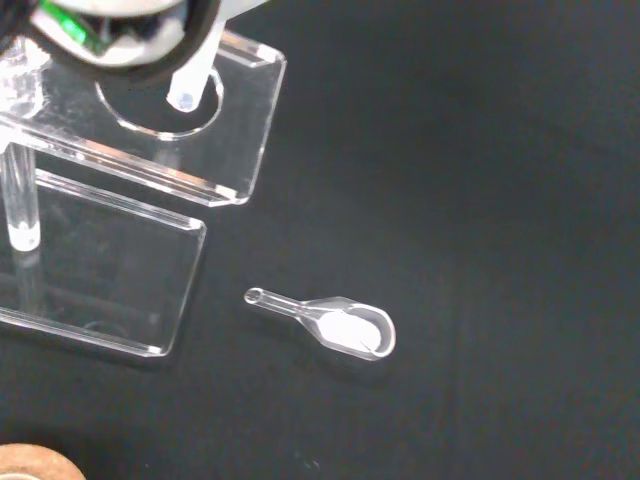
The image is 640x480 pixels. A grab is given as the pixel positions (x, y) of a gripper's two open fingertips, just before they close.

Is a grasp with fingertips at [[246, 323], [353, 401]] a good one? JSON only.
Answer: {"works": false, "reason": "misses"}

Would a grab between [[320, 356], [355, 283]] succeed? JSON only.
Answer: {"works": true}

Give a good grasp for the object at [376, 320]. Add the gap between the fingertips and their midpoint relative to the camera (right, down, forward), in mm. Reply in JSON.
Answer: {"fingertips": [[337, 351], [359, 293]], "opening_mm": 47, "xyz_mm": [18, 56, 421]}

